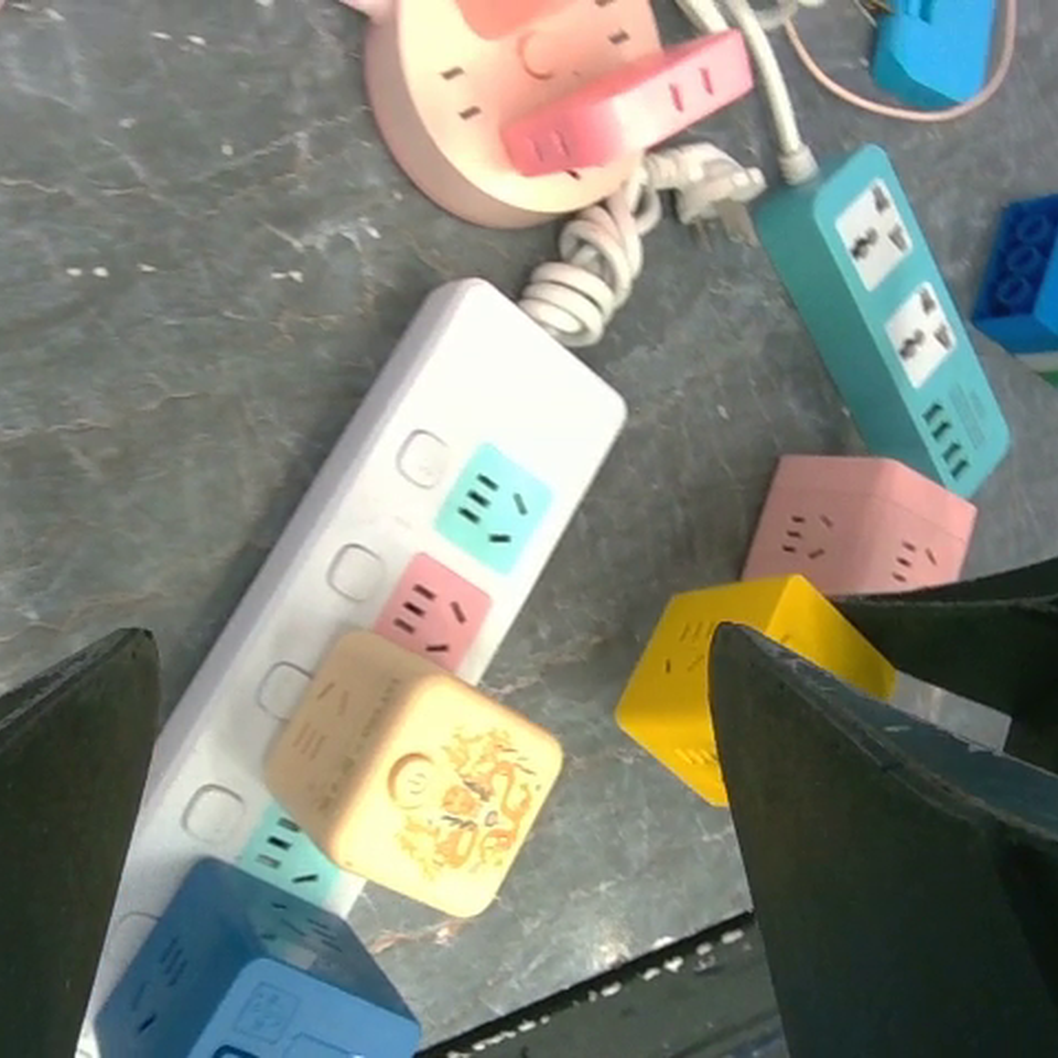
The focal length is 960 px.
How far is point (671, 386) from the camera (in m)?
0.381
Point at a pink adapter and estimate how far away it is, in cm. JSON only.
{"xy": [865, 527], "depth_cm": 35.8}
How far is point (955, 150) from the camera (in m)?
0.444
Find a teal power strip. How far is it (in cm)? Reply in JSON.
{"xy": [838, 232], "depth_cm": 37.4}
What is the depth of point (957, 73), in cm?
41.6
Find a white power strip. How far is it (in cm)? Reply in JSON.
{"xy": [483, 430], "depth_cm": 31.0}
